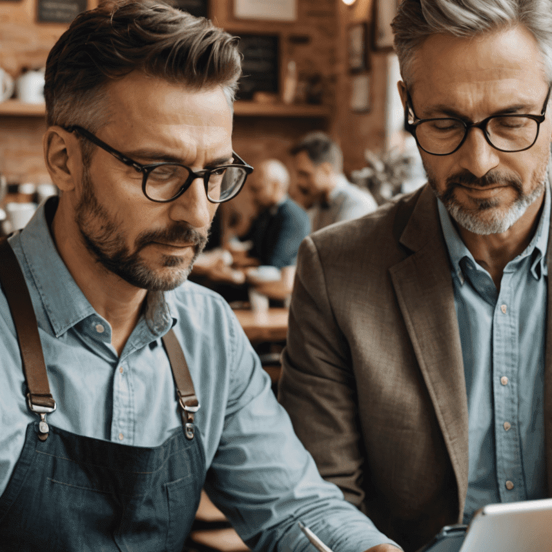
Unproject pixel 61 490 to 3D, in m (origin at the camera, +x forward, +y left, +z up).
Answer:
(1.34, 0.29, -0.29)

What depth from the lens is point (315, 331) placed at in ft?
5.94

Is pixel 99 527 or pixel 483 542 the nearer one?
pixel 483 542

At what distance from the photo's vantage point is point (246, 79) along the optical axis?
23.7 feet

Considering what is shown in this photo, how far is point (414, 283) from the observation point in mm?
1774

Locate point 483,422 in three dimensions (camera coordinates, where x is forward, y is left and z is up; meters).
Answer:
(1.73, -0.36, -0.25)

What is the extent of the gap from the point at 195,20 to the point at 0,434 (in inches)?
25.0

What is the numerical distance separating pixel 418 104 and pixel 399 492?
0.66 metres

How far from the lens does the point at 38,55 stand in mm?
6871

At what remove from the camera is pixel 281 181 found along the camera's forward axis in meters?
6.09

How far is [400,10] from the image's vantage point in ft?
5.59

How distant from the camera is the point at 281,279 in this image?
5.10 m

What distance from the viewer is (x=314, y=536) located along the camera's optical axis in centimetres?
120

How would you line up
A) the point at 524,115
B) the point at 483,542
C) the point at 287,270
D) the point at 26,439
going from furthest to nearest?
1. the point at 287,270
2. the point at 524,115
3. the point at 26,439
4. the point at 483,542

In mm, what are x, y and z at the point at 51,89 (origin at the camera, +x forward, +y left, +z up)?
(1500, 330, 275)

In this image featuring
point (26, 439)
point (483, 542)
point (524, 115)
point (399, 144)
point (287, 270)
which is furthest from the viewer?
point (399, 144)

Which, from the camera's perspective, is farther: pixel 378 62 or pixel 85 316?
pixel 378 62

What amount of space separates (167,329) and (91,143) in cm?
30

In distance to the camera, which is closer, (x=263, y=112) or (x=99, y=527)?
(x=99, y=527)

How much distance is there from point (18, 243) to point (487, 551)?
2.66ft

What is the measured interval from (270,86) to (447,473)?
19.9 feet

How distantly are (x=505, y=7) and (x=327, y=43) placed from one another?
6115mm

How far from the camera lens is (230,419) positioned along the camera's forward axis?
1589mm
